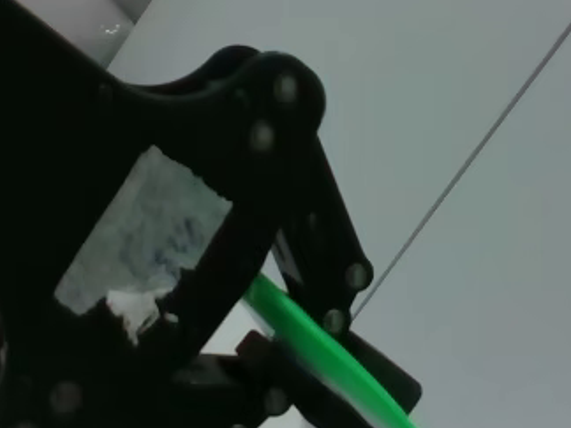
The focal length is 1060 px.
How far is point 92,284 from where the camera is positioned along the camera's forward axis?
20.1cm

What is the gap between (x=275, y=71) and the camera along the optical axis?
0.673 feet

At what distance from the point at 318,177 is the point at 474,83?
0.40m

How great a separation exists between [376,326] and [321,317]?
1.216 feet

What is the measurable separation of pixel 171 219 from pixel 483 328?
360 mm

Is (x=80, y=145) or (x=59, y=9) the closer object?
(x=80, y=145)

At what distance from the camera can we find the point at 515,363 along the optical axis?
20.40 inches

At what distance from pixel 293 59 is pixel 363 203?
1.423 feet

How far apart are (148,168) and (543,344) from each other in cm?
35.0

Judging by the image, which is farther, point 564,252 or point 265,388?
point 564,252

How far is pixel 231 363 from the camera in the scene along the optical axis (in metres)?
0.23

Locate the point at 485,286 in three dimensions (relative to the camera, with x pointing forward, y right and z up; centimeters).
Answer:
(54.6, 10.2, -3.7)

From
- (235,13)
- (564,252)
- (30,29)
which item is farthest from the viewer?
(235,13)

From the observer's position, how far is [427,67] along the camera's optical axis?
0.63 meters

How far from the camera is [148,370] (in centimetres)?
21.0

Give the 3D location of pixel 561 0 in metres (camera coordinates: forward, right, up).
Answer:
(0.569, 0.148, 0.115)

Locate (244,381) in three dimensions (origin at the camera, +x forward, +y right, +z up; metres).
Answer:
(0.225, -0.009, -0.035)

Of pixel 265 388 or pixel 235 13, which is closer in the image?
pixel 265 388

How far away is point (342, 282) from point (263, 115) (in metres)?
0.04

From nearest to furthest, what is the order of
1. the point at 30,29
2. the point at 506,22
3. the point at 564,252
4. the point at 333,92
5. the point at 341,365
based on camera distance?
the point at 30,29 < the point at 341,365 < the point at 564,252 < the point at 506,22 < the point at 333,92

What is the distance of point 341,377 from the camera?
22.3cm

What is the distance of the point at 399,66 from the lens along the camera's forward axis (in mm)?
654

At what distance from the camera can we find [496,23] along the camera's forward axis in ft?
1.97
